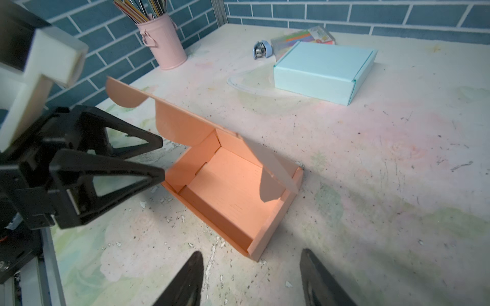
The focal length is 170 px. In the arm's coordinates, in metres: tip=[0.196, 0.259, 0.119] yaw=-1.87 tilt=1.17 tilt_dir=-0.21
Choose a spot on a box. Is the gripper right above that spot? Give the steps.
Box: pixel (322, 71)
Where the gripper would land: (270, 283)
Gap right in the image ≈ 0.121 m
Gap up in the image ≈ 0.278 m
Image right, in the arm's axes = (cos(yaw), sin(yaw)) = (cos(-1.87), sin(-1.87)) = (-0.295, -0.956)
Image up, in the arm's axes = (-sin(yaw), cos(yaw)) = (0.956, -0.295)
Move = gap right × image right + gap up × image up = 0.121 × (-0.295, -0.956) + 0.278 × (0.956, -0.295) = (0.230, -0.198) m
New position = tip + move = (0.196, 0.259) + (0.230, -0.198) = (0.426, 0.061) m
Length of the move = √(0.230² + (-0.198)²) = 0.303 m
Lined up (within 0.02 m)? 0.303 ≥ 0.02, so no
